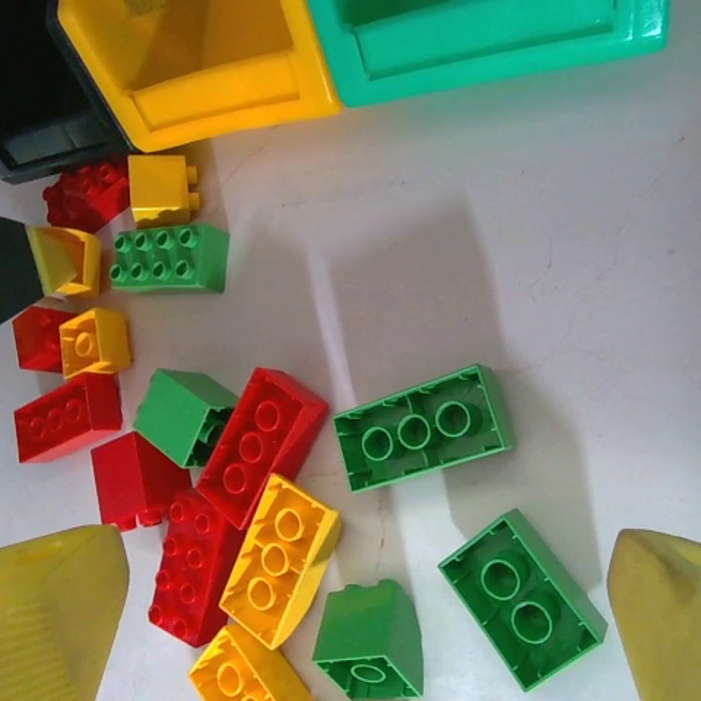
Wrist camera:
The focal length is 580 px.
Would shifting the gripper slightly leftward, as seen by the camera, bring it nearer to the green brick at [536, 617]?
no

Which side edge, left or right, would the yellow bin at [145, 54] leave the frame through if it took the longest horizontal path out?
right

